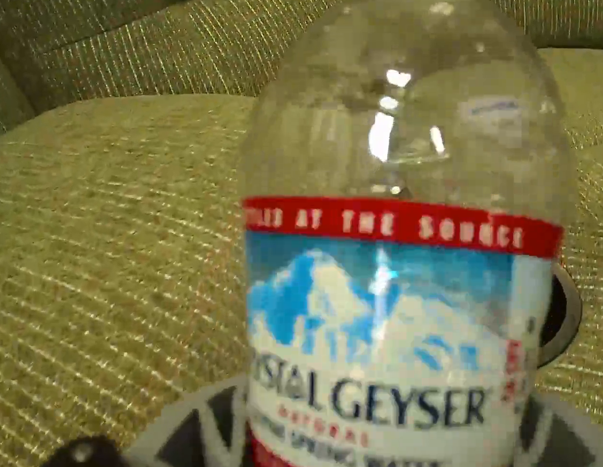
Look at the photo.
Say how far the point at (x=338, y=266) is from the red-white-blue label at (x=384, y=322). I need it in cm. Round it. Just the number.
1
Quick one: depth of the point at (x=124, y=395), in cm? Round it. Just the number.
18
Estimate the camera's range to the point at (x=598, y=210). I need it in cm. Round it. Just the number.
38
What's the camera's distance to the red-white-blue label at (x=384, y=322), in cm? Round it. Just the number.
7
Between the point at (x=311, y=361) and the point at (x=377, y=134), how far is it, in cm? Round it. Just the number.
4
